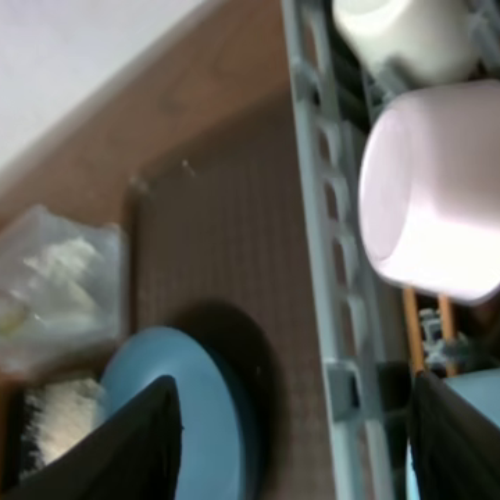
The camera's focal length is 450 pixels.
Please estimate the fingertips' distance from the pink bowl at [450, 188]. Estimated at 13.6 cm.
